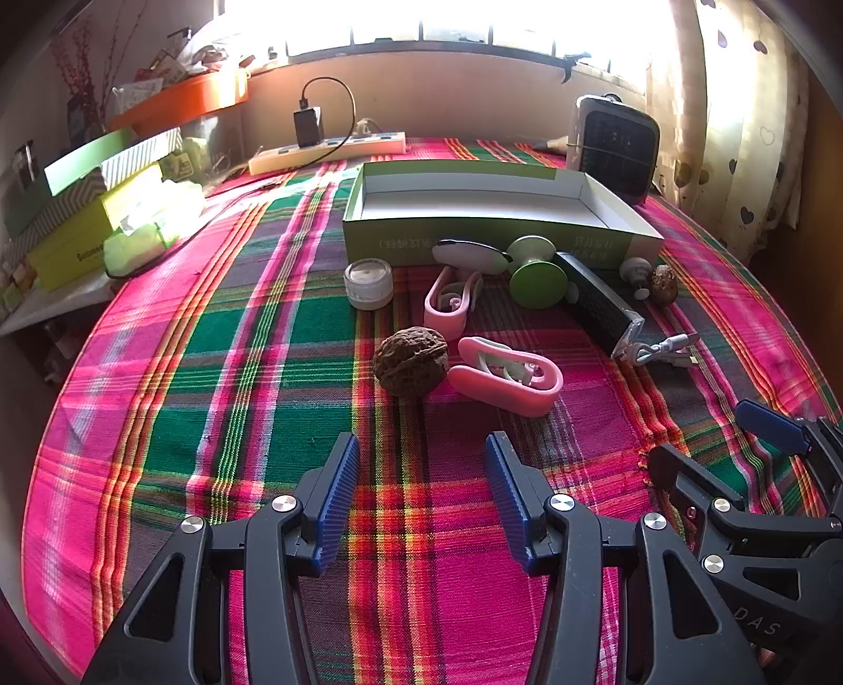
Operator: Scanning this photo from bottom to top, which of the pink clip or the white oval gadget do you reach last?
Robot: the white oval gadget
Operator: If a waterline drawn on the image rose steadily from its bottom edge, which of the white oval gadget or the pink clip would it reach first?
Robot: the pink clip
